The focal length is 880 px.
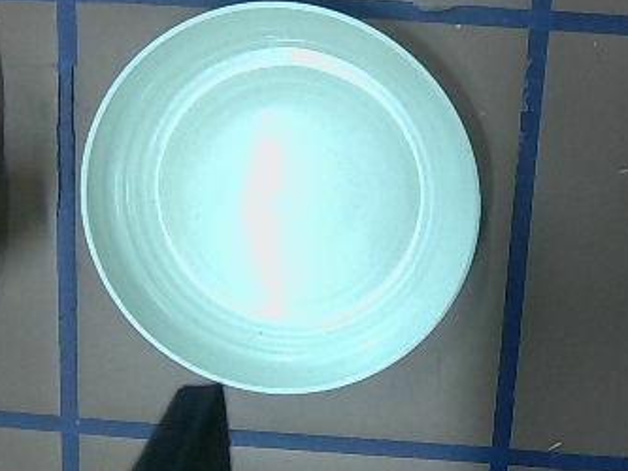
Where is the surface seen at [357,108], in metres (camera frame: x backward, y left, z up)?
(-0.441, -0.022, 0.064)

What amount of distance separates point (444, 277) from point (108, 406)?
0.203 metres

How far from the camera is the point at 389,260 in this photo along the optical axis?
0.458 m

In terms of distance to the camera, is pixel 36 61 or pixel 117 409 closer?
pixel 36 61

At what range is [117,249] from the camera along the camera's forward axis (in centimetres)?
46.7

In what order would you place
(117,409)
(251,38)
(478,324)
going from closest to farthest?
(251,38) < (478,324) < (117,409)

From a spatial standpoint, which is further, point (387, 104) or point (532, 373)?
point (532, 373)

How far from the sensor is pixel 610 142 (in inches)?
17.08

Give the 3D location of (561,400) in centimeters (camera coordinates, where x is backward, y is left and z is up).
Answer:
(-47.2, -13.4, -9.0)

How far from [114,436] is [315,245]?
0.162 meters

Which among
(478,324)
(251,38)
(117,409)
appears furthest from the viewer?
(117,409)

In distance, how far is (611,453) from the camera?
0.475 metres

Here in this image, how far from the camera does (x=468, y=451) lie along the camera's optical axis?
19.17 inches

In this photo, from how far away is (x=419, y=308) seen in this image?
0.453m

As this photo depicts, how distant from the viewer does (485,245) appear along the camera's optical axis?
18.00 inches

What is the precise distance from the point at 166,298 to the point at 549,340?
0.203m

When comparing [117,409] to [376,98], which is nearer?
[376,98]

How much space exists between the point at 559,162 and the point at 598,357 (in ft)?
0.355

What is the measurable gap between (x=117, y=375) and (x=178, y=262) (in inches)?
3.11

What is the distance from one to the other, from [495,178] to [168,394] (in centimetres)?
21.5

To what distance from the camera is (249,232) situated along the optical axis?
0.467m

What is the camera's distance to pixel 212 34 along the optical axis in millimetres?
433

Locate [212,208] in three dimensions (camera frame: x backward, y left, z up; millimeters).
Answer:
(-466, 52, 14)
